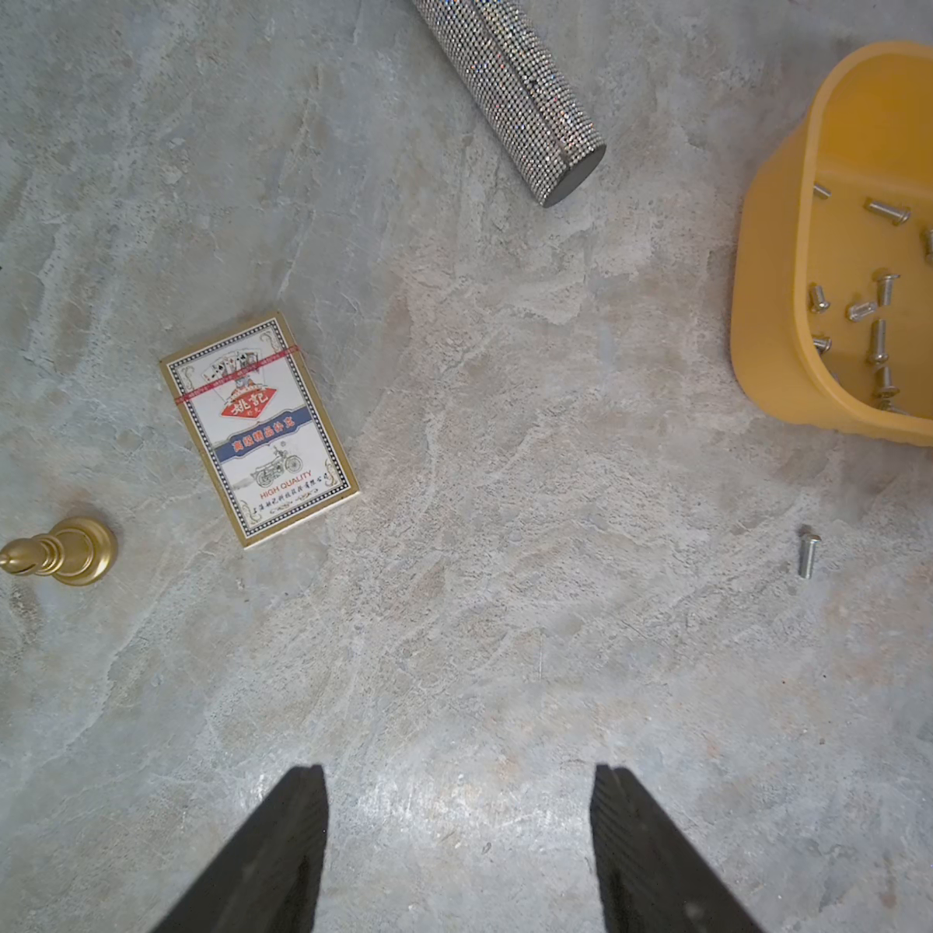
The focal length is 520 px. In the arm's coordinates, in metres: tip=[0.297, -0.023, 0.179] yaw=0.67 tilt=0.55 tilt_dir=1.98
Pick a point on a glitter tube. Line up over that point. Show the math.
Glitter tube: at (512, 88)
Where the gripper would land: (417, 612)
Error right in the picture ≈ 0.039 m
Error up in the picture ≈ 0.227 m
Picture right, in the arm's axes = (cos(yaw), sin(yaw)) = (cos(0.67), sin(0.67)) = (0.784, 0.621)
Picture up, in the arm's axes = (-sin(yaw), cos(yaw)) = (-0.621, 0.784)
Move = error right × picture right + error up × picture up = 0.039 × (0.784, 0.621) + 0.227 × (-0.621, 0.784) = (-0.110, 0.202) m
Goal = tip + move = (0.297, -0.023) + (-0.110, 0.202) = (0.187, 0.179) m
Distance to move = √((-0.110)² + 0.202²) = 0.230 m
Lined up already (within 0.02 m)? 0.230 ≥ 0.02, so no
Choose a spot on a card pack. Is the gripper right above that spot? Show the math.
Card pack: at (258, 427)
Where the gripper would land: (417, 612)
Error right in the picture ≈ -0.071 m
Error up in the picture ≈ 0.082 m
Picture right, in the arm's axes = (cos(yaw), sin(yaw)) = (cos(0.67), sin(0.67)) = (0.784, 0.621)
Picture up, in the arm's axes = (-sin(yaw), cos(yaw)) = (-0.621, 0.784)
Move = error right × picture right + error up × picture up = -0.071 × (0.784, 0.621) + 0.082 × (-0.621, 0.784) = (-0.107, 0.020) m
Goal = tip + move = (0.297, -0.023) + (-0.107, 0.020) = (0.190, -0.003) m
Distance to move = √((-0.107)² + 0.020²) = 0.109 m
Lined up (within 0.02 m)? 0.109 ≥ 0.02, so no
